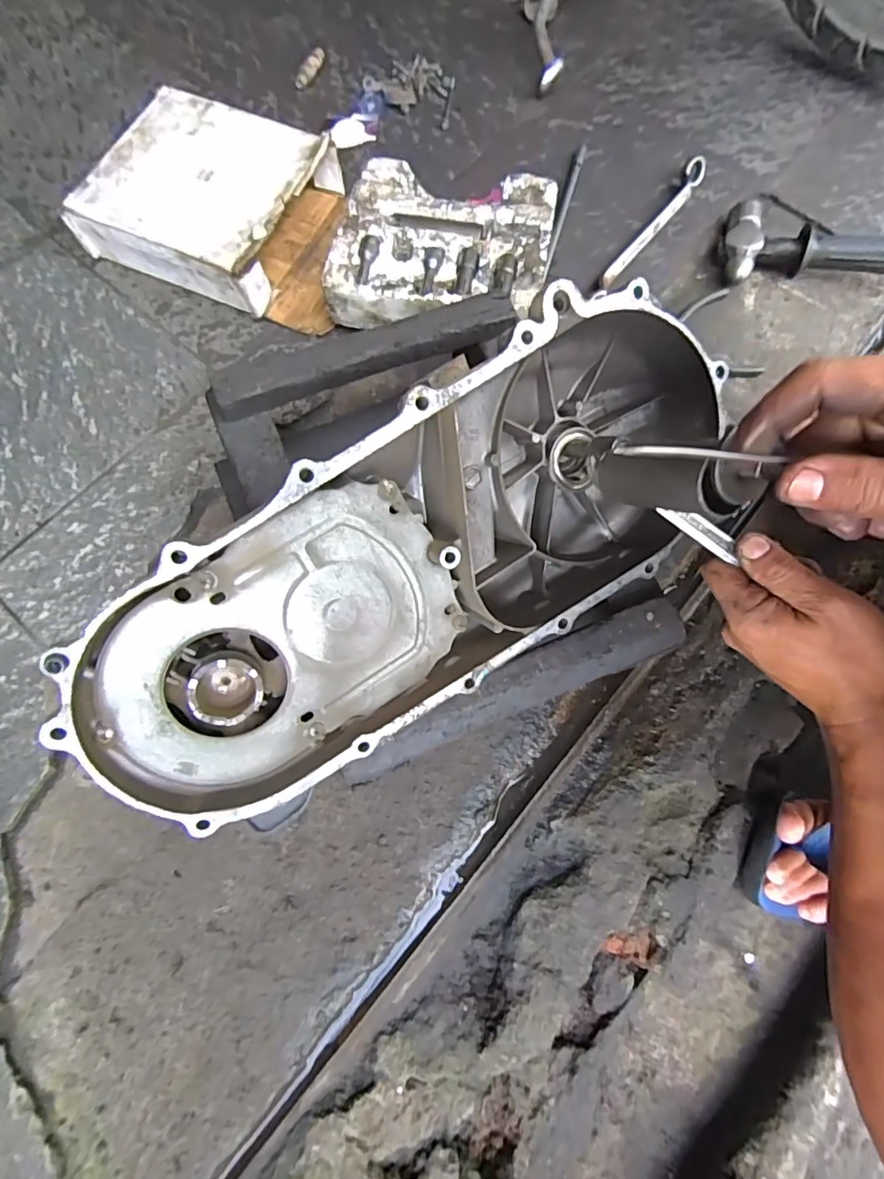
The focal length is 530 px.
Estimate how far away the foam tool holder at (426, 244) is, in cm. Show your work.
Opposite edges: (331, 245), (550, 245)
True size ~ 23.3 cm
Size in the image = 550 - 331 = 219 px
Depth = focal length * true size / size in the image = 530 * 23.3 / 219 = 56.4 cm
